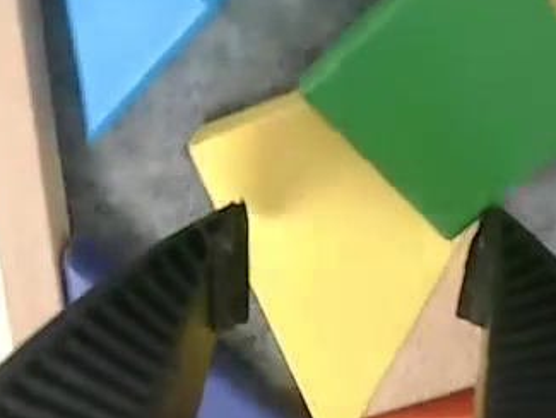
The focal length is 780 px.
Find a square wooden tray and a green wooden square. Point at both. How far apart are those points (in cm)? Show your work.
Square wooden tray: pixel (21, 36), depth ≈ 12.0 cm
Green wooden square: pixel (466, 79), depth ≈ 11.3 cm
Offset in the image plane ≈ 6.7 cm
Depth offset = 12.0 - 11.3 = 0.7 cm
Distance = sqrt(offset in the image plane^2 + depth offset^2) = sqrt(6.7^2 + 0.7^2) = 6.7 cm
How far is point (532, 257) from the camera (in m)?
0.109
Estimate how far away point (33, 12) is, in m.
0.124
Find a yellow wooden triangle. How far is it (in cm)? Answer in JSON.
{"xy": [329, 293], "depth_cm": 13.6}
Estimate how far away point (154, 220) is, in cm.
14.0
